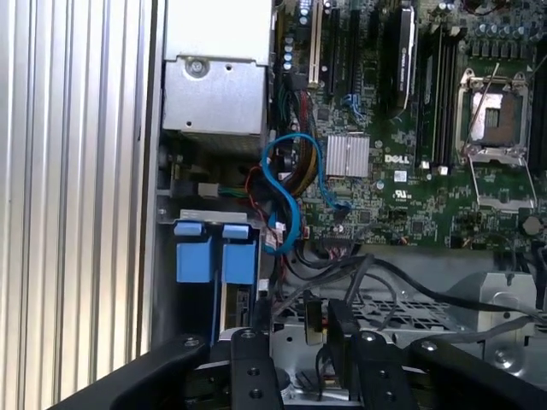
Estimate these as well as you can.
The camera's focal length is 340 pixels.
<question>What is the true 3D distance from point [179, 180] to point [380, 307]?</question>
<answer>around 9.2 in</answer>
<question>Which is the more faraway one, point [181, 100] or point [429, 349]?</question>
<answer>point [181, 100]</answer>
<question>Give me the depth of point [319, 213].</question>
<answer>around 14.1 in</answer>
<question>Depth-wise, which is further back, point [380, 307] or point [179, 180]?</question>
<answer>point [380, 307]</answer>
<question>Work out how far point [75, 395] is from the camera's viewpoint.</question>
<answer>around 3.2 in</answer>
<question>From where this photo was taken, how far away is point [471, 280]?</question>
<answer>around 11.7 in</answer>
<question>Report the point-to-point distance between point [471, 280] and point [319, 213].</question>
<answer>around 6.0 in</answer>
